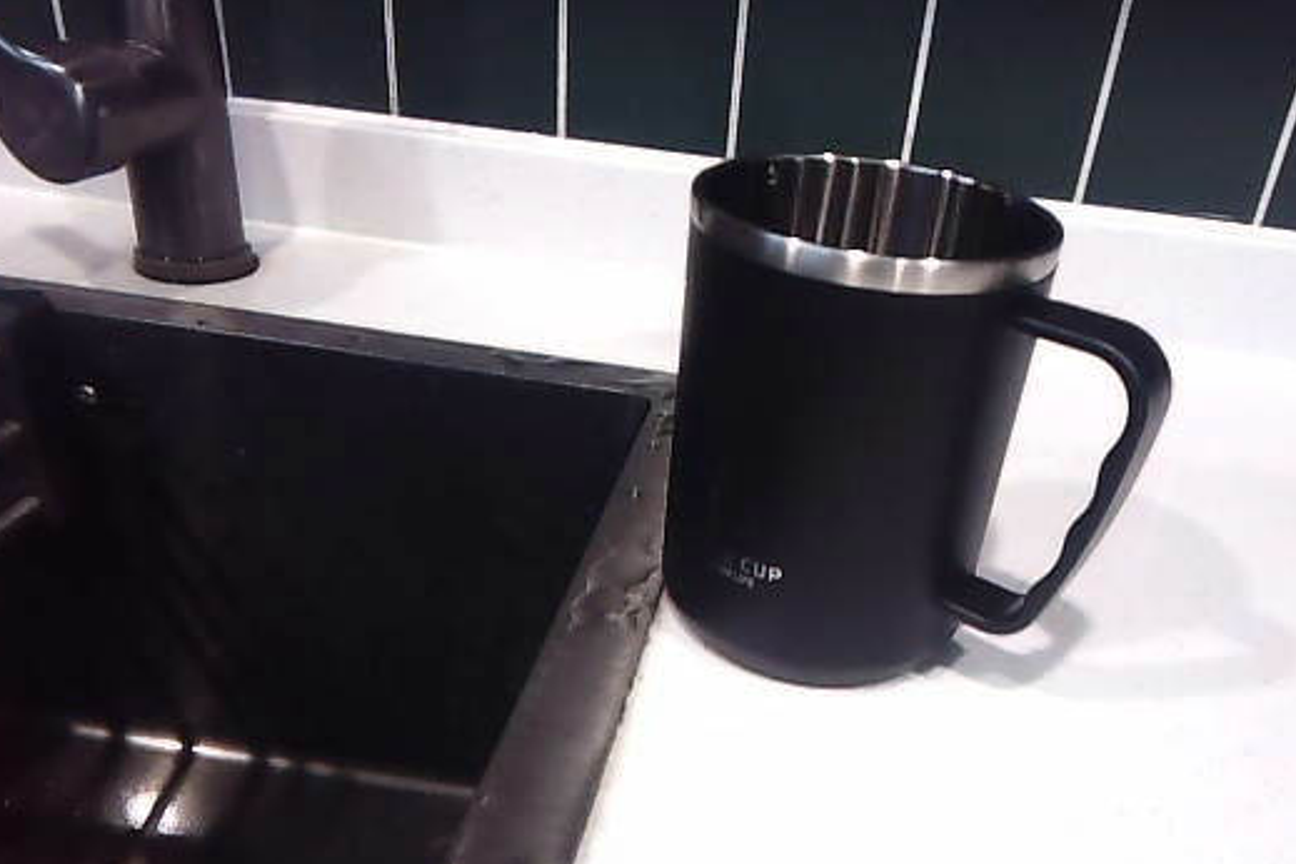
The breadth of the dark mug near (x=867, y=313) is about 11cm.
